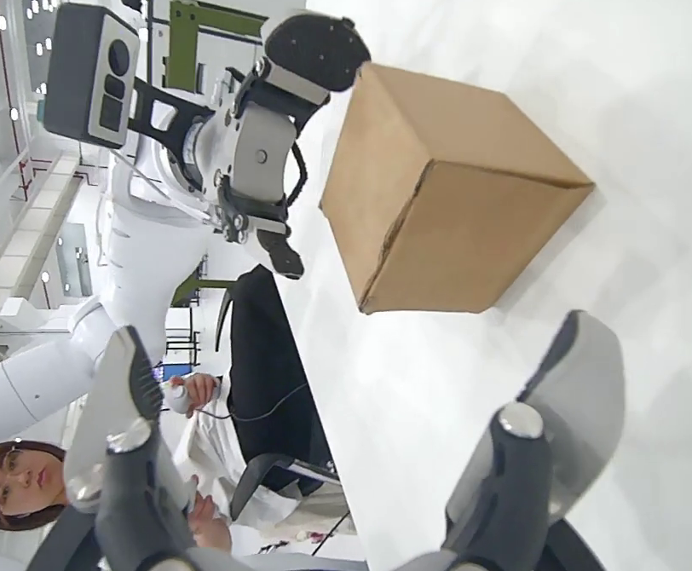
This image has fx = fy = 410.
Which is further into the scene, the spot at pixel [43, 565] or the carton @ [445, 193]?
carton @ [445, 193]
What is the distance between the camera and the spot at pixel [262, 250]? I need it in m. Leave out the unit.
0.238
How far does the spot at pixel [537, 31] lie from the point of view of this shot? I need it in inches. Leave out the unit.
7.8
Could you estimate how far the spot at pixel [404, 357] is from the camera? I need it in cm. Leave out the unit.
31.7
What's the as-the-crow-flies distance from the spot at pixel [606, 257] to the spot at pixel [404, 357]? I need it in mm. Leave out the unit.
177
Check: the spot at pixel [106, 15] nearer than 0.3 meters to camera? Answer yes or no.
yes
